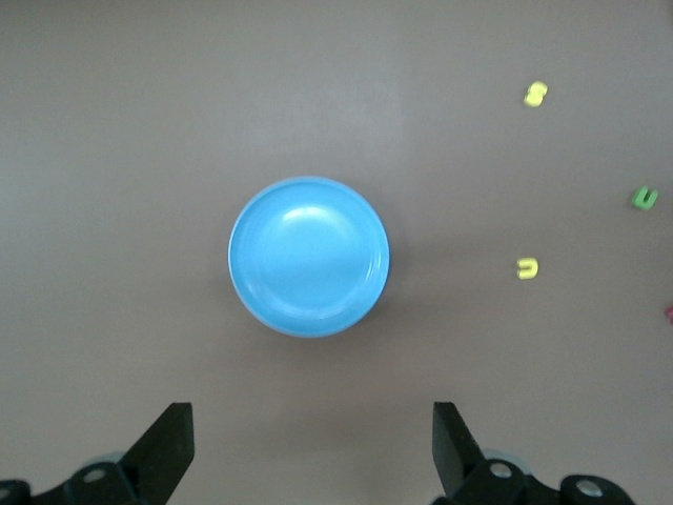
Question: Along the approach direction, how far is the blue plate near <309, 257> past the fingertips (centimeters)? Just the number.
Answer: 36.2

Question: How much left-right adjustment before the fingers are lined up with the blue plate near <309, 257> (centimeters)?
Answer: 2.9 left

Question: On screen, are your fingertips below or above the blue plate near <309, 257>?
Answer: below

